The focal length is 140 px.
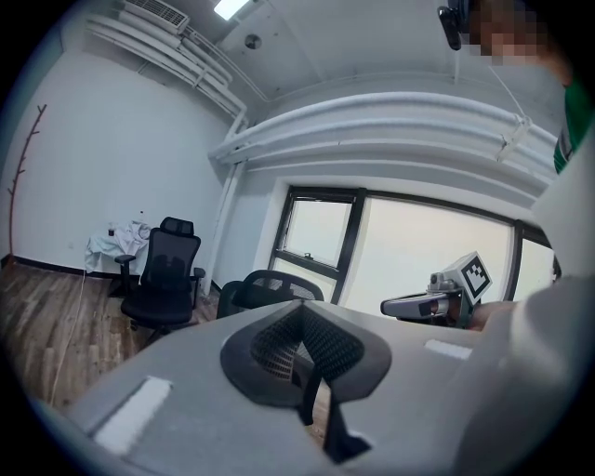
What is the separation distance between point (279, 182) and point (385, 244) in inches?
52.53

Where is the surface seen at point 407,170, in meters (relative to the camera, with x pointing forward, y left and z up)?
(0.872, -0.831, 0.491)

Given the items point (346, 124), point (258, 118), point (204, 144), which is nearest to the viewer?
point (346, 124)

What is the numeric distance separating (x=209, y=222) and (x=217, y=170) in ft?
2.70

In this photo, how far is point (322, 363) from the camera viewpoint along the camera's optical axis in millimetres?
69

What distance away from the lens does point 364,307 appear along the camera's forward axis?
1183mm

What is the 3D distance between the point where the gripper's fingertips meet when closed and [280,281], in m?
0.43

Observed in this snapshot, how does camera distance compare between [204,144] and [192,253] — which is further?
[204,144]

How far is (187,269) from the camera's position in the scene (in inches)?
42.91

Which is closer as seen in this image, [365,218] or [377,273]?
[377,273]

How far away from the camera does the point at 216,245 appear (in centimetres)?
173.4

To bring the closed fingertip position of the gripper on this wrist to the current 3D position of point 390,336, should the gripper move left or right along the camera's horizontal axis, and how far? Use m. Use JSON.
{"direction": "right", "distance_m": 0.034}

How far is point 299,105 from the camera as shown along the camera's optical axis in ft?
4.73

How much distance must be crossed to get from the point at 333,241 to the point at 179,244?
5.167ft

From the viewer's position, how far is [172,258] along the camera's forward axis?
1.03 m

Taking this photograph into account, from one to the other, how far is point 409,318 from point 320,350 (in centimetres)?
19.2

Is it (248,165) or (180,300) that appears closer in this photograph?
(180,300)

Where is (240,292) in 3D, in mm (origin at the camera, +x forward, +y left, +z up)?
(457, 214, -210)

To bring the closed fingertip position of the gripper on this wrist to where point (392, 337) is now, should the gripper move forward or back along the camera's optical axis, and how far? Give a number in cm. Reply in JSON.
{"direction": "back", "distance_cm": 6.2}

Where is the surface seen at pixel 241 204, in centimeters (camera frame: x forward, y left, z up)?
(188.8, 84.1, 42.7)

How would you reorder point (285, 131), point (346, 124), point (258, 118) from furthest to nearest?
point (258, 118)
point (285, 131)
point (346, 124)

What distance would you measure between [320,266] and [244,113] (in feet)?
7.45

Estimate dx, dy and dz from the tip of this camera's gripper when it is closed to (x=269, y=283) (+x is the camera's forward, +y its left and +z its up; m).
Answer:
(0.392, 0.124, -0.132)

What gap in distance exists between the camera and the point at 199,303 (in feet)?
4.77

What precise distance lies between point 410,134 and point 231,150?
1.97 meters

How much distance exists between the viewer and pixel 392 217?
46.69 inches

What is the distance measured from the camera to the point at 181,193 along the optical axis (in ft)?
4.98
